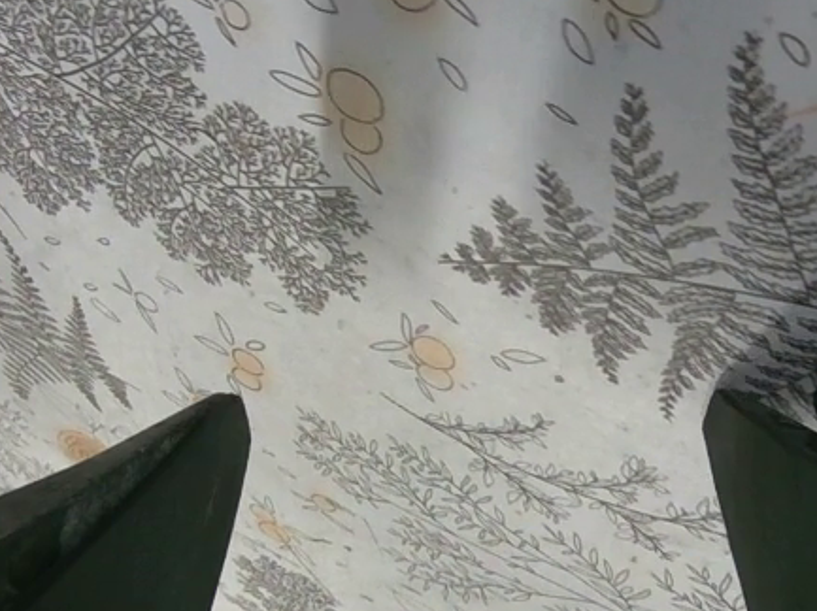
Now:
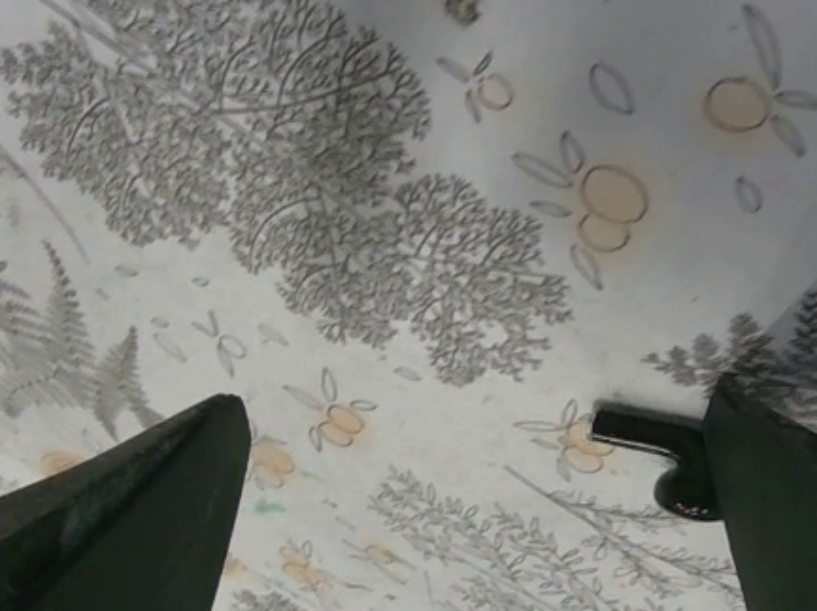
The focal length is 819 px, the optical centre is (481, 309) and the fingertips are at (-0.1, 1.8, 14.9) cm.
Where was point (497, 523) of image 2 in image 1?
[397, 456]
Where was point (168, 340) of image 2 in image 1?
[102, 303]
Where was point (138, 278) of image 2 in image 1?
[62, 246]
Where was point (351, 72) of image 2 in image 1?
[134, 18]
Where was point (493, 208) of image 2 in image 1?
[274, 127]
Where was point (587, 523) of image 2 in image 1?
[465, 445]
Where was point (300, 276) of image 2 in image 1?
[167, 222]
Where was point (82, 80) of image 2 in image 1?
out of view
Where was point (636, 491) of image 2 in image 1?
[490, 405]
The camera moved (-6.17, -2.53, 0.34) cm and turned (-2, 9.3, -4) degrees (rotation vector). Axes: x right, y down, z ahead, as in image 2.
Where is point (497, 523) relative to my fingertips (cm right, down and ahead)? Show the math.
Same point in image 1: (397, 456)
Lens distortion: small
Corrected for the turn = (397, 456) rotated by (2, -9.3, 4) degrees = (251, 420)
Disparity in x = 251 − 497 = -246 px
Pixels from centre = 251 − 481 = -230 px
Depth = (focal length × move right − pixels from centre × move ahead) / disparity = (819 × (-6.17) − (-230) × 0.34) / (-246) = (-5053.23 − (-78.2)) / (-246) = -4975.03 / (-246) = 20.2 cm
Right of the camera = (x − centre x) × depth / focal length = (497 − 481) × 20.2 / 819 = 0.4 cm
Down from the camera = (y − centre y) × depth / focal length = (523 − 309) × 20.2 / 819 = 5.3 cm
From the fingertips = (right, down, depth) − fingertips = (0.4, 5.3, 20.2) − (-0.1, 1.8, 14.9) = (0.5, 3.5, 5.3) cm
Is that point where the fingertips would close? no
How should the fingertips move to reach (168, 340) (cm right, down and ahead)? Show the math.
Same point in image 1: (102, 303)
Lens distortion: small
Corrected for the turn = (102, 303) rotated by (2, -9.3, 4) degrees = (-72, 238)
Disparity in x = -72 − 168 = -240 px
Pixels from centre = -72 − 481 = -553 px
Depth = (focal length × move right − pixels from centre × move ahead) / disparity = (819 × (-6.17) − (-553) × 0.34) / (-240) = (-5053.23 − (-188.02)) / (-240) = -4865.21 / (-240) = 20.3 cm
Right of the camera = (x − centre x) × depth / focal length = (168 − 481) × 20.3 / 819 = -7.8 cm
Down from the camera = (y − centre y) × depth / focal length = (340 − 309) × 20.3 / 819 = 0.8 cm
From the fingertips = (right, down, depth) − fingertips = (-7.8, 0.8, 20.3) − (-0.1, 1.8, 14.9) = (-7.7, -1.0, 5.4) cm
Is that point where the fingertips would close? no
